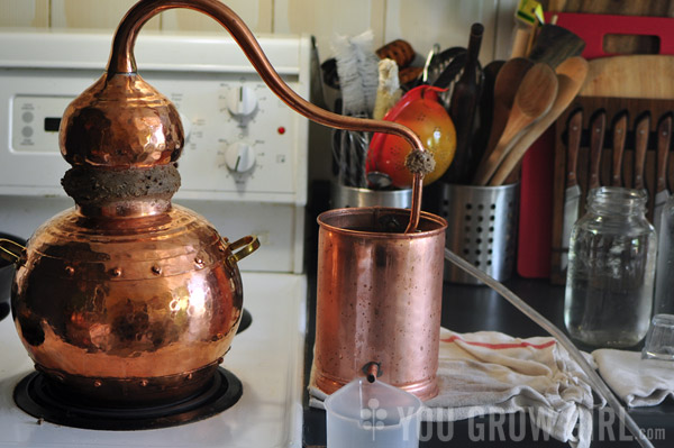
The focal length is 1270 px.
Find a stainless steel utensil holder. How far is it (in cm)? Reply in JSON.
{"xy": [480, 229], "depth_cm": 169.7}
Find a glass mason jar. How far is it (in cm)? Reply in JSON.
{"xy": [611, 270], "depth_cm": 151.4}
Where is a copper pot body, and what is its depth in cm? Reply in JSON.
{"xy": [128, 304], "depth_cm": 118.2}
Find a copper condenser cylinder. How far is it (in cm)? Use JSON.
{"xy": [379, 299], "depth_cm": 124.7}
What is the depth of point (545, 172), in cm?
176.8
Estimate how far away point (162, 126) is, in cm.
121.1
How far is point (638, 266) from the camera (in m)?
1.512
